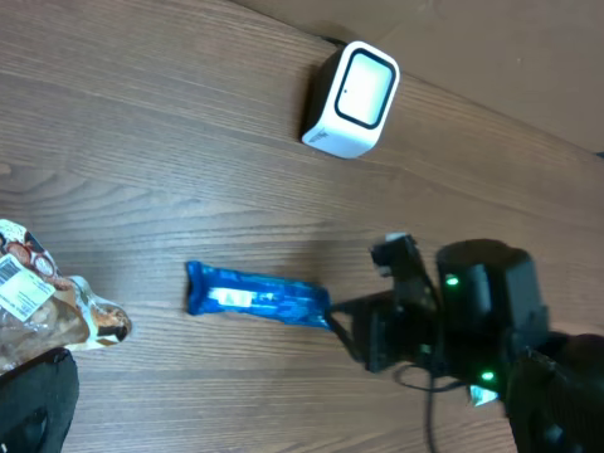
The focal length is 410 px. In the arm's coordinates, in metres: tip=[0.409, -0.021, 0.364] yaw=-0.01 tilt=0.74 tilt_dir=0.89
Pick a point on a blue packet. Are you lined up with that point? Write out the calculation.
Blue packet: at (288, 301)
Spot straight below the gripper: (105, 290)
Gap right in the picture ≈ 0.201 m
Gap up in the picture ≈ -0.014 m
Picture right, in the arm's axes = (cos(yaw), sin(yaw)) = (cos(-0.01), sin(-0.01)) = (1.000, -0.010)
Picture up, in the arm's axes = (-sin(yaw), cos(yaw)) = (0.010, 1.000)
Move = gap right · picture right + gap up · picture up = 0.201 · (1.000, -0.010) + (-0.014) · (0.010, 1.000) = (0.201, -0.016) m
New position = tip + move = (0.409, -0.021) + (0.201, -0.016) = (0.610, -0.037) m
Distance to move = √(0.201² + (-0.016)²) = 0.202 m
Lined up (within 0.02 m)? 0.202 ≥ 0.02, so no
